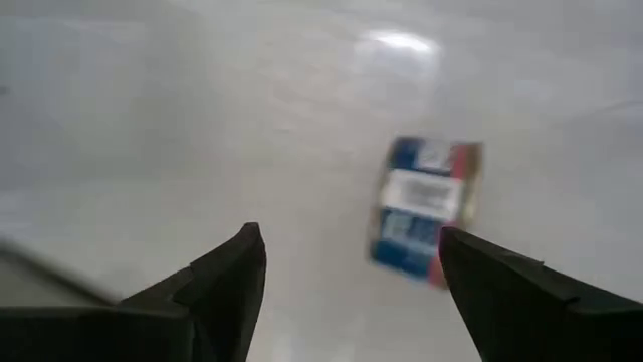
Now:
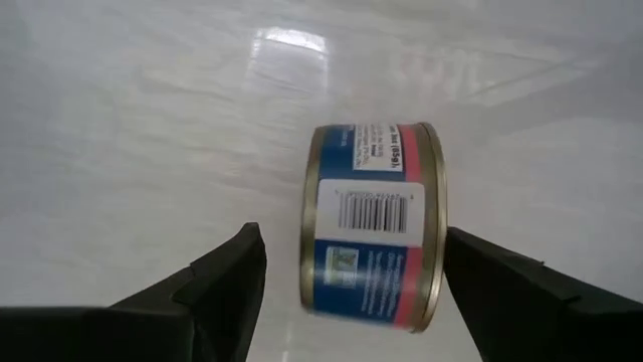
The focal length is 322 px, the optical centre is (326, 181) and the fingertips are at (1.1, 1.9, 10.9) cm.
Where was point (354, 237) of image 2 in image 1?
[409, 209]
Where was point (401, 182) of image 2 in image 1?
[448, 178]
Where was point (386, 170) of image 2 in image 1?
[438, 170]
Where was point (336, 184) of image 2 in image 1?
[402, 173]
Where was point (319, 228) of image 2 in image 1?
[386, 200]
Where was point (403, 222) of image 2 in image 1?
[444, 203]
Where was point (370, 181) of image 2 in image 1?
[426, 175]
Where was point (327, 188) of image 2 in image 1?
[396, 175]
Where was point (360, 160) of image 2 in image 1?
[420, 162]
